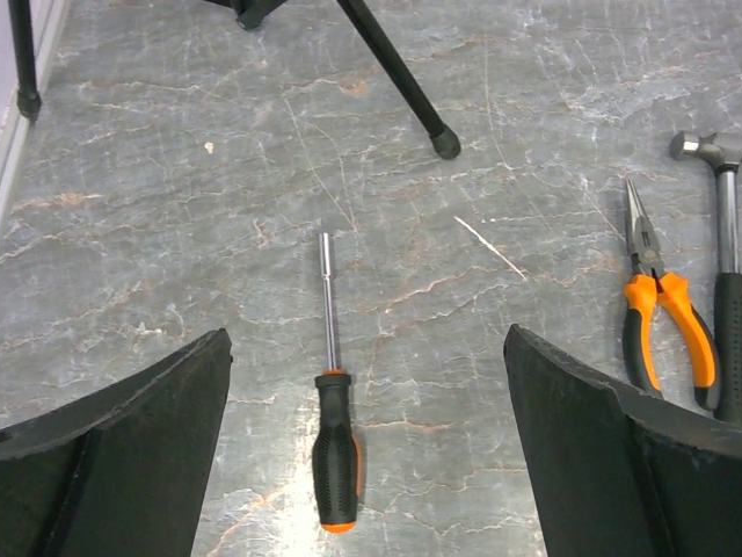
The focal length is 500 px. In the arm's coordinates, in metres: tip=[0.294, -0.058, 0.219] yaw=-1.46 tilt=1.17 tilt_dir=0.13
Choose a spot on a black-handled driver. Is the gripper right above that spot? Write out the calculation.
Black-handled driver: at (335, 441)
Where the gripper would land: (383, 392)
Offset right in the picture ≈ -0.030 m
Offset up in the picture ≈ -0.032 m
Picture right, in the arm's axes = (cos(yaw), sin(yaw)) = (cos(-1.46), sin(-1.46)) = (0.111, -0.994)
Picture up, in the arm's axes = (-sin(yaw), cos(yaw)) = (0.994, 0.111)
Move = offset right × picture right + offset up × picture up = -0.030 × (0.111, -0.994) + (-0.032) × (0.994, 0.111) = (-0.035, 0.026) m
New position = tip + move = (0.294, -0.058) + (-0.035, 0.026) = (0.259, -0.032) m
Length of the move = √((-0.035)² + 0.026²) = 0.044 m
Lined up (within 0.02 m)? 0.044 ≥ 0.02, so no
